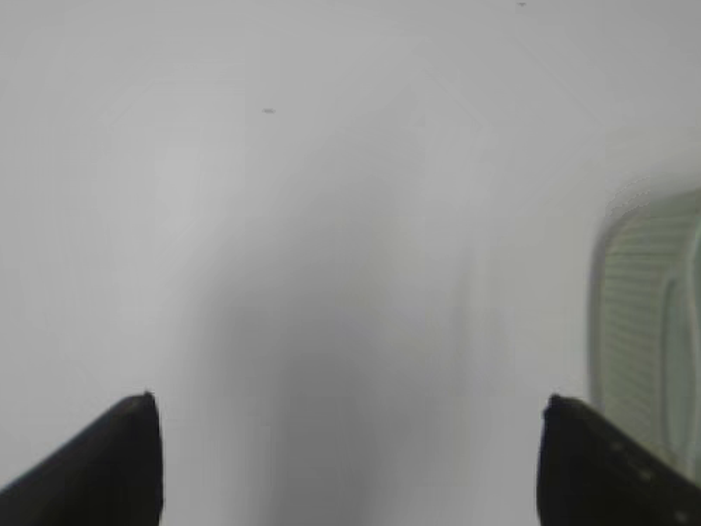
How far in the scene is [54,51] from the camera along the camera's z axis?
310mm

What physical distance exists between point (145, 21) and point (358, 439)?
0.216 m

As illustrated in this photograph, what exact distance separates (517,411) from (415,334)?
6.1 cm

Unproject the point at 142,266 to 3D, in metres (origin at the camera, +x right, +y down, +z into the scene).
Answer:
(-0.096, 0.002, 0.317)

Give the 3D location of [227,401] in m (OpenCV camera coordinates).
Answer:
(-0.058, 0.065, 0.322)

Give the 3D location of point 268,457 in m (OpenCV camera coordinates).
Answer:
(-0.039, 0.092, 0.325)

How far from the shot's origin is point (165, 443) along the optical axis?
0.321m

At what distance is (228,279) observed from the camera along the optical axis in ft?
1.050

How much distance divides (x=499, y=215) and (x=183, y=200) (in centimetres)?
14.7

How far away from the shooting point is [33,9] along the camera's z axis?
309 mm

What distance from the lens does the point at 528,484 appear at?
1.095ft

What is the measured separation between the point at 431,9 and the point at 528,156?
8.2cm

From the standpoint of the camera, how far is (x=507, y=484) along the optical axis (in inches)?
13.12

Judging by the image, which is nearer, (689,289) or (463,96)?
(689,289)

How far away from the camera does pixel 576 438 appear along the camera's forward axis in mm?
103

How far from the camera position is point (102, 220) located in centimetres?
31.5

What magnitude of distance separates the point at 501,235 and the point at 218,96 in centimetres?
14.7

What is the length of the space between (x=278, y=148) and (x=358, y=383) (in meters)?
0.116

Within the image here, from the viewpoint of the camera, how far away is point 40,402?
31.7 centimetres
